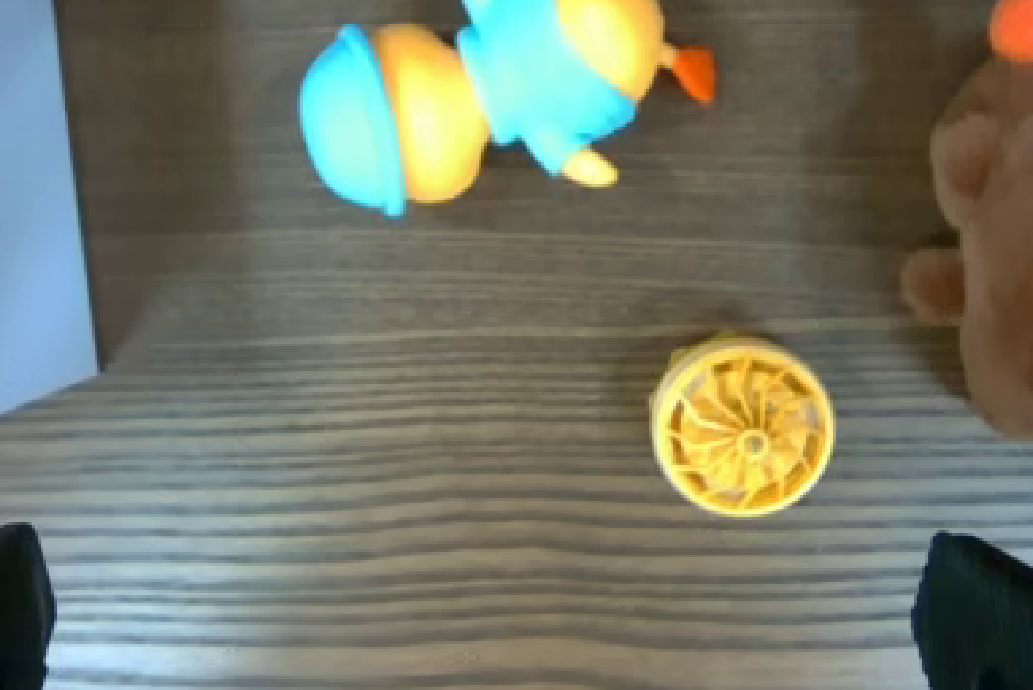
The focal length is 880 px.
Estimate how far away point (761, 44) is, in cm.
26.4
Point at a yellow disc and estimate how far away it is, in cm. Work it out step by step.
Pixel: (742, 399)
Edge pixels: (653, 426), (834, 426)
Apparent span = 834 − 653 = 181 px
Real span ≈ 5.1 cm
Depth = focal length × real span ÷ apparent span = 880 × 5.1 ÷ 181 = 24.8 cm
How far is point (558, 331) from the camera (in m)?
0.276
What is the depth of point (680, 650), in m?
0.280
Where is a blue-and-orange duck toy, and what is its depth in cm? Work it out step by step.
Pixel: (542, 77)
Edge pixels: (304, 88), (663, 37)
Apparent span = √((663 − 304)² + (88 − 37)²) = 363 px
Real span ≈ 9.7 cm
Depth = focal length × real span ÷ apparent span = 880 × 9.7 ÷ 363 = 23.5 cm
